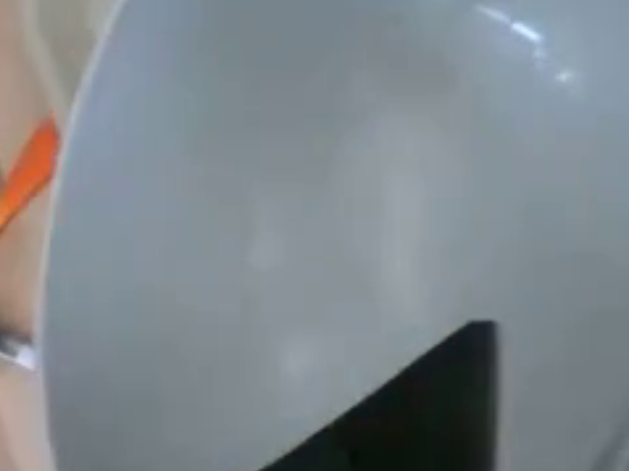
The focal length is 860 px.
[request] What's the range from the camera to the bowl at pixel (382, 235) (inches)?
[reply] 7.9 in
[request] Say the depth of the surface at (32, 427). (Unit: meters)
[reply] 0.423 m
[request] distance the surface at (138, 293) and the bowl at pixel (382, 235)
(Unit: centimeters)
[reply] 5.5 cm
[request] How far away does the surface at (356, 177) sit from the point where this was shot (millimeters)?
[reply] 205 mm
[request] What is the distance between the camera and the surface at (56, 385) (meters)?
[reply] 0.190 m
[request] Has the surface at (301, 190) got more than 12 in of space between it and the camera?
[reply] no
